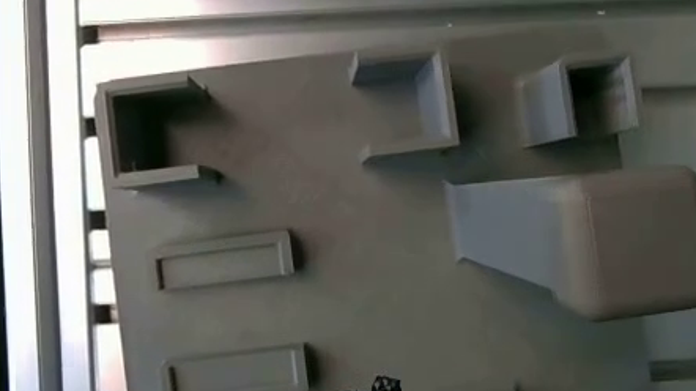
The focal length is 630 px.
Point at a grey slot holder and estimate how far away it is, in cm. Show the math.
Pixel: (586, 95)
Opposite edges: (520, 104), (637, 89)
Size in the image = √((637 − 520)² + (104 − 89)²) = 118 px
Physical size ≈ 4.5 cm
Depth = focal length × physical size / size in the image = 630 × 4.5 / 118 = 24.0 cm
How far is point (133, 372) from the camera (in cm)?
25.6
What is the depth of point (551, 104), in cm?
23.3
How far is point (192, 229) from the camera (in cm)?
25.7
